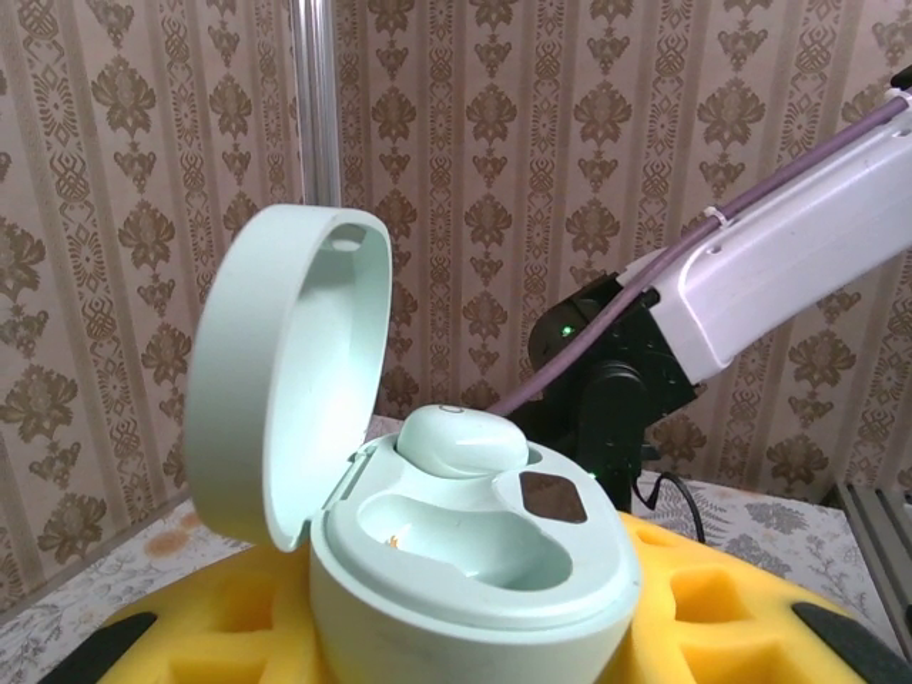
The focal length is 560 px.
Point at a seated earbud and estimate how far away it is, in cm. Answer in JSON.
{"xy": [453, 442], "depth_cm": 8.1}
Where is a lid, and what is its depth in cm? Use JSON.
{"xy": [324, 317], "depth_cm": 8.9}
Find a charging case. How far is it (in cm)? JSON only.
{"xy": [510, 549], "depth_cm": 6.7}
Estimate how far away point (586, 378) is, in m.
0.26
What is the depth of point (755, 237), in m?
0.26
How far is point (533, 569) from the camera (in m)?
0.06
